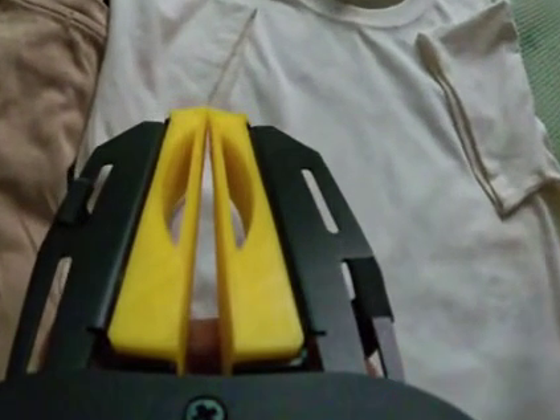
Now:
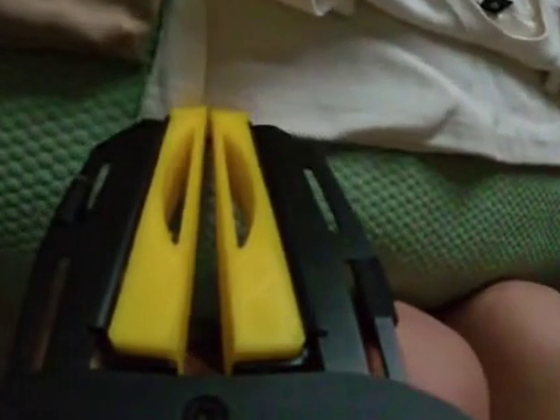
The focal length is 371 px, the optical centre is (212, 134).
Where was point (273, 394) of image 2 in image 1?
on the gripper
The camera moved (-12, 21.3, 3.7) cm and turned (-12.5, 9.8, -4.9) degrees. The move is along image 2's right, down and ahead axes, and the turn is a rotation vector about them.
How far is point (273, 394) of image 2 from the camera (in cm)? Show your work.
Same point in image 1: it moves with the camera, so can't triangulate
Depth by eye ≈ 4.9 cm
